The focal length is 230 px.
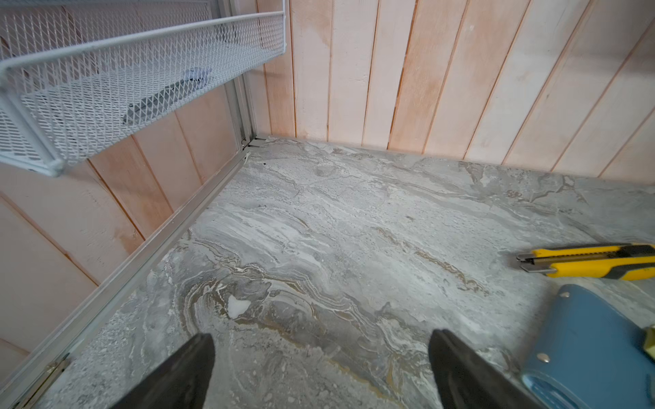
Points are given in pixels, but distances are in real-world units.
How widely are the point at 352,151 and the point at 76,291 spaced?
1.291 feet

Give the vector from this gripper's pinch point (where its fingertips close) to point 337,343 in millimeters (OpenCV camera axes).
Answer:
(13, 50, 87)

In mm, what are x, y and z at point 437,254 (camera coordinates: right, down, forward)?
(123, 46, 244)

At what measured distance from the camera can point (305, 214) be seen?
0.287 m

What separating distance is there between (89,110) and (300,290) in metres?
0.186

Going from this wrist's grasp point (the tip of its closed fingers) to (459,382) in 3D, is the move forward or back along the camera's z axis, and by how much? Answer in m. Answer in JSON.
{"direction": "back", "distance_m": 0.019}

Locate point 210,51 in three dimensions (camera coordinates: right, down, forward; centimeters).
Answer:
(-10.2, -13.6, 21.1)

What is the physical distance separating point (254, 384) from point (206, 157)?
0.334 metres

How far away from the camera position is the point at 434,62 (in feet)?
1.160

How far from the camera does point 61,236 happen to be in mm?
232

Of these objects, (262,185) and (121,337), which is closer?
(121,337)

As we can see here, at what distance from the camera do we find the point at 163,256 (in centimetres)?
24.1

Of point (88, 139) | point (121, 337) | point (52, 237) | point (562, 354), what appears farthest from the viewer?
point (52, 237)

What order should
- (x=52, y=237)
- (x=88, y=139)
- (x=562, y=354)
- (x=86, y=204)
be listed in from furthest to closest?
(x=86, y=204) > (x=52, y=237) > (x=562, y=354) > (x=88, y=139)

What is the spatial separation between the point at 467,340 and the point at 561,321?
0.228ft

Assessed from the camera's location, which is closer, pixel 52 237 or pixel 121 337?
pixel 121 337

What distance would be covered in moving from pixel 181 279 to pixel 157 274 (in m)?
0.026

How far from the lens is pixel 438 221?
28.1 cm

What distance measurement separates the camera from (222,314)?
198 mm

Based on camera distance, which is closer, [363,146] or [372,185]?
[372,185]

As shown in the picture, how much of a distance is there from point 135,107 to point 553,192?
1.584 ft

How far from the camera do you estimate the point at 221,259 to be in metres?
0.238

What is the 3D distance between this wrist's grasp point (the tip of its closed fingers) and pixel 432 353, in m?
0.047

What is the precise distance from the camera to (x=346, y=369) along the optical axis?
170 mm

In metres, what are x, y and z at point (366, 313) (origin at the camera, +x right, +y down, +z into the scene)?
(0.039, 0.085, 0.199)

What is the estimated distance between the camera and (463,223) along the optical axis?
0.279 meters

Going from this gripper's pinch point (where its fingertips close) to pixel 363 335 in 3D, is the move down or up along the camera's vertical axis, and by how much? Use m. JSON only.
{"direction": "down", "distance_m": 0.046}
